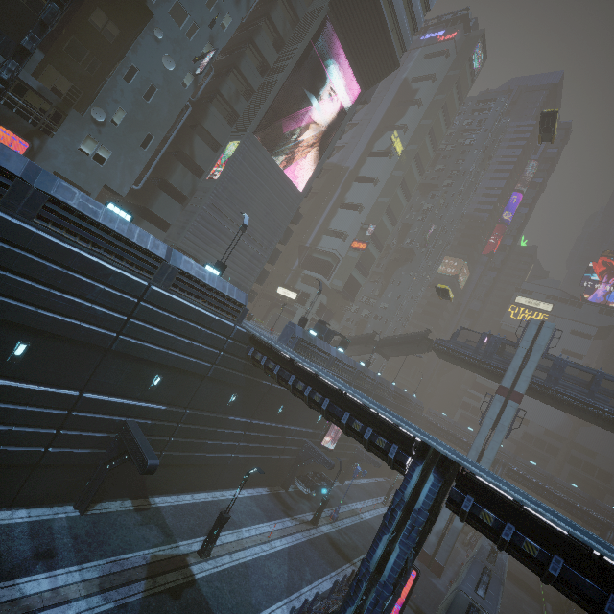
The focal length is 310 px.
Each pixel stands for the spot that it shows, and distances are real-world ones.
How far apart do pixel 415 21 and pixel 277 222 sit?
27333 millimetres

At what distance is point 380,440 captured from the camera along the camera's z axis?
13.9 m

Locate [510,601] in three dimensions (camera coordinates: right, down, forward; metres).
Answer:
(23.28, 33.58, 35.06)

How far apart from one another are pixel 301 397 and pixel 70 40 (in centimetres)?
3045

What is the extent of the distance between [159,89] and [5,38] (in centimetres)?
884

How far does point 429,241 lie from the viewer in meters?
68.4

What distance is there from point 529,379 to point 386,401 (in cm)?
1660

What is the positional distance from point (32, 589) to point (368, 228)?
55.8 m

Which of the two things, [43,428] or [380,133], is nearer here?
[43,428]

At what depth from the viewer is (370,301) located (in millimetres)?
71688

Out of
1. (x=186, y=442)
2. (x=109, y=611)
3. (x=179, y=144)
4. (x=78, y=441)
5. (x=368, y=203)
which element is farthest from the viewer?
(x=368, y=203)

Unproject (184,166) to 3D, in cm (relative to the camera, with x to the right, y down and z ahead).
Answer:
(-1124, -1291, 2820)

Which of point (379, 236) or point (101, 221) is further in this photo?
point (379, 236)

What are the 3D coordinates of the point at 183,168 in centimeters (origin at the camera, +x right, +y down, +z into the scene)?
(-1114, -1252, 2773)

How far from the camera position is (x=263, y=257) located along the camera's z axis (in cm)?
3338

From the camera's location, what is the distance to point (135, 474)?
1812 cm

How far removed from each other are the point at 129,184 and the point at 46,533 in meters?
22.3

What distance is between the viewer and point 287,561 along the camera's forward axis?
66.6 ft

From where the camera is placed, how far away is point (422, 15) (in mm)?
34562

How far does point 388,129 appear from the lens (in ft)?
198

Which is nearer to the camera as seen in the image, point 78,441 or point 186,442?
point 78,441

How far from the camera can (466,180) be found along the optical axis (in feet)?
233

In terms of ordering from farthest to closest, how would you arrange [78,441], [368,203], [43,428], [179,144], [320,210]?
[320,210], [368,203], [179,144], [78,441], [43,428]
